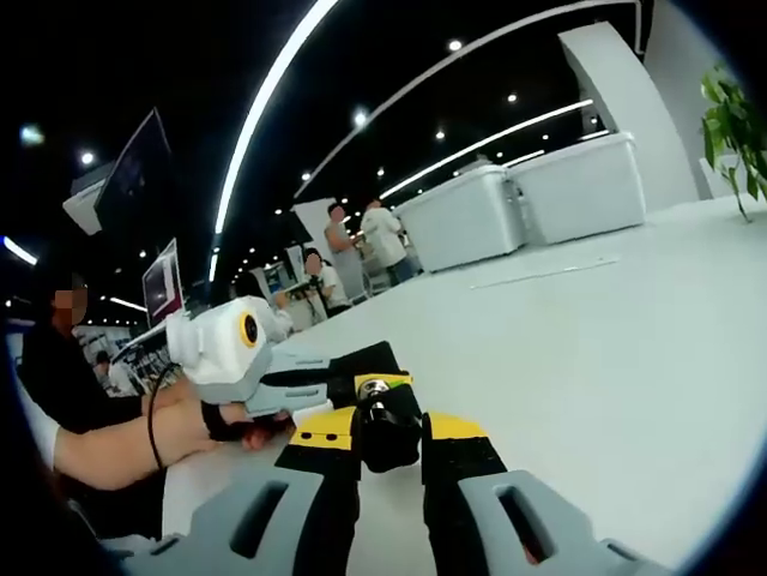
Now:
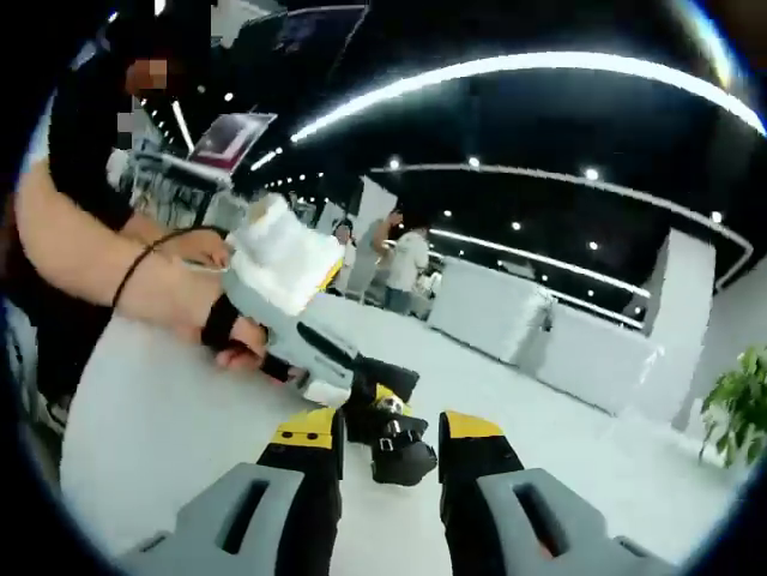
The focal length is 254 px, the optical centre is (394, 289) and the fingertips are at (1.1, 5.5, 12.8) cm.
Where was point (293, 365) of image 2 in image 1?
[274, 413]
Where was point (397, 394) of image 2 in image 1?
[379, 371]
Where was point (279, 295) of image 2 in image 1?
[220, 374]
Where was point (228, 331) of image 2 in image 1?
[224, 422]
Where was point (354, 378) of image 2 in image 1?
[328, 388]
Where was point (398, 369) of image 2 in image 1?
[366, 350]
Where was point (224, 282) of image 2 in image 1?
[199, 395]
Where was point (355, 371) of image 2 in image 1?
[334, 380]
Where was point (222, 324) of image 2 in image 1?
[217, 421]
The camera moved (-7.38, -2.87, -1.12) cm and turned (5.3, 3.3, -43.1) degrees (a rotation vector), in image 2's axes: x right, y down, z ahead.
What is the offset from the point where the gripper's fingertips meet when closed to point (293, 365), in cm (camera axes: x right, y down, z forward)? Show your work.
In image 1: (274, 413)
Lens distortion: too large to triangulate
Estimated depth: about 15.7 cm
Right of the camera: about -6.9 cm
Down from the camera: about 5.2 cm
From the fingertips = (right, down, depth) - fingertips = (-6.9, 5.2, 15.7) - (1.1, 5.5, 12.8) = (-8.0, -0.3, 2.9) cm
Is that point where the fingertips would close? no
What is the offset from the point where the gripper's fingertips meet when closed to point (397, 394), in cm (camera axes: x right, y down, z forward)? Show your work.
In image 1: (379, 371)
Lens distortion: small
Without the rotation = (379, 371) rotated by (-5.3, -3.3, 43.1) degrees = (302, 357)
Disparity in x = 302 - 397 = -95 px
Pixels from centre = 302 - 394 = -92 px
Depth = (focal length * move right - pixels from centre * move ahead) / disparity = (254 * (-7.38) - (-92) * (-1.12)) / (-95) = (-1874.52 - 103.04) / (-95) = -1977.56 / (-95) = 20.8 cm
Right of the camera: about 0.2 cm
Down from the camera: about 9.1 cm
From the fingertips = (right, down, depth) - fingertips = (0.2, 9.1, 20.8) - (1.1, 5.5, 12.8) = (-0.9, 3.6, 8.0) cm
Is that point where the fingertips would close? no
